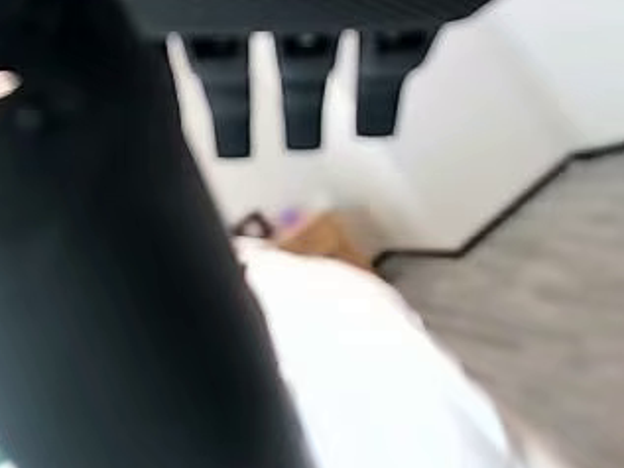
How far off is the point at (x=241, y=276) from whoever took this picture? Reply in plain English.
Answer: Looking through the camera, the point at (x=241, y=276) is about 9.3 cm away.
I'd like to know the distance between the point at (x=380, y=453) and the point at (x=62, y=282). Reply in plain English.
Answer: The actual distance between the point at (x=380, y=453) and the point at (x=62, y=282) is close to 71.9 cm.
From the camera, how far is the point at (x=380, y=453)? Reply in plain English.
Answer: From where the picture was taken, the point at (x=380, y=453) is about 73.6 cm away.
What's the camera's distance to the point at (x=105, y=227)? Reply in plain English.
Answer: The z-distance from the camera to the point at (x=105, y=227) is 7.2 cm.
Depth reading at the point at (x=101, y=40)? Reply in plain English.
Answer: The range from the camera to the point at (x=101, y=40) is 6.6 cm.
